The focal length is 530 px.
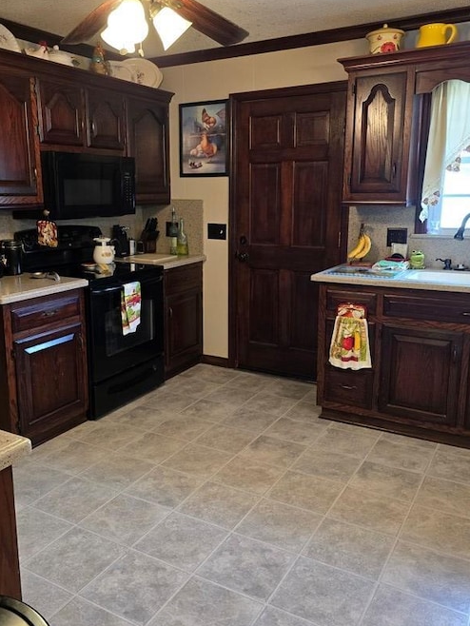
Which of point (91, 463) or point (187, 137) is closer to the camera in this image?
point (91, 463)

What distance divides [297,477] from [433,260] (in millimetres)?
1681

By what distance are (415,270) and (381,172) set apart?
0.65 m

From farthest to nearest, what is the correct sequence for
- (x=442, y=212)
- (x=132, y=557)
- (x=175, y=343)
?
1. (x=175, y=343)
2. (x=442, y=212)
3. (x=132, y=557)

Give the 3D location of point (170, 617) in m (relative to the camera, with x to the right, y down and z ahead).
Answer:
(-0.22, 1.03, 1.82)

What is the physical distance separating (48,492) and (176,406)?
1167mm

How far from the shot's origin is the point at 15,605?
925 millimetres

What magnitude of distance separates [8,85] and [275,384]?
8.64 ft

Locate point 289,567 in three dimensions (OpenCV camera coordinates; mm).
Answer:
(206, 968, 2069)

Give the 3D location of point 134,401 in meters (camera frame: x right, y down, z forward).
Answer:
(-0.69, 0.60, 3.61)

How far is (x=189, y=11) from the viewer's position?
203 cm

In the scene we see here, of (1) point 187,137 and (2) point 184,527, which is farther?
(1) point 187,137

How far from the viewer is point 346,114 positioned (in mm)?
3280

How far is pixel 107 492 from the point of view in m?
2.53

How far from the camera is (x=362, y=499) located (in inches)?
98.4

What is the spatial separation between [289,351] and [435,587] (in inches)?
87.5

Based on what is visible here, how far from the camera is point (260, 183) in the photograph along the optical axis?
12.9 ft

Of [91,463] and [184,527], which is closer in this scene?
[184,527]

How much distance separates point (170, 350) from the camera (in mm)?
4018

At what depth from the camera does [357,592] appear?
6.40 ft

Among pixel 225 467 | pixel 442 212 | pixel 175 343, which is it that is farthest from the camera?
pixel 175 343

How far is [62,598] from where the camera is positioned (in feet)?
6.16

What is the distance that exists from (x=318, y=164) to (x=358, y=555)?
254 cm
